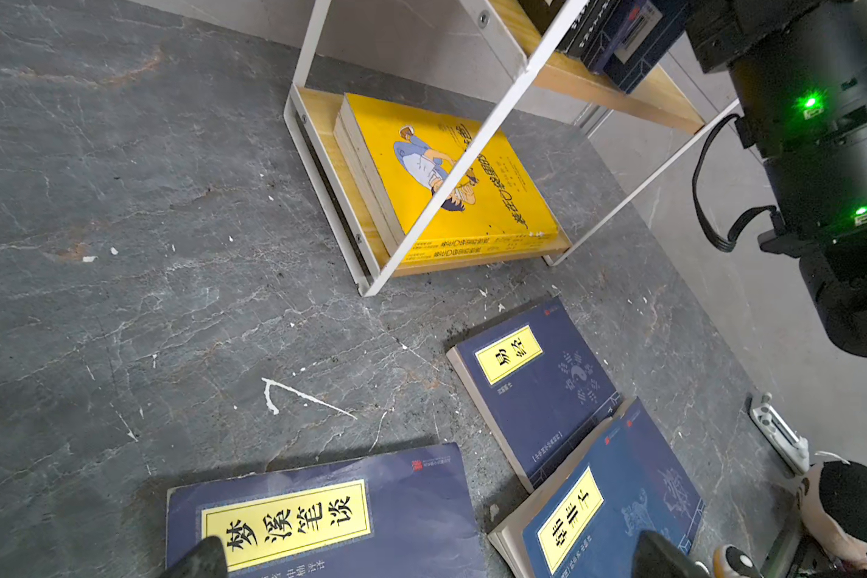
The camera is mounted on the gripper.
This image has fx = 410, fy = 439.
> If every pixel's x is replaced by the image width minus x, which side of the labelled navy book at [621, 488] does the yellow book at [406, 143] land on, right or left?
(A) right
(B) left
(A)
> Listing them right to left as the camera sees them, which should I name first, the labelled navy book at [621, 488] or the yellow book at [406, 143]?
(A) the yellow book
(B) the labelled navy book
(B)
> Compared with the yellow book at [406, 143], does the labelled navy book at [621, 488] have more room between it and the photo's top edge?
(A) no
(B) yes
(B)
